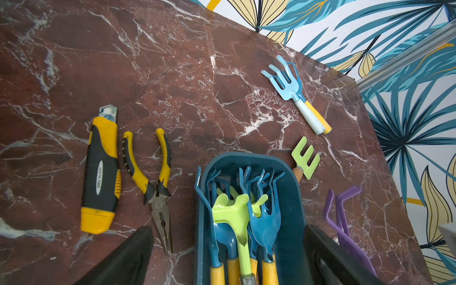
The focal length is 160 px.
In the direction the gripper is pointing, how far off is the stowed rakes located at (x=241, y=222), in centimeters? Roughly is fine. 8
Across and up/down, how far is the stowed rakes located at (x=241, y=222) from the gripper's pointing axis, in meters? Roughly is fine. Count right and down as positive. 0.02, 0.09
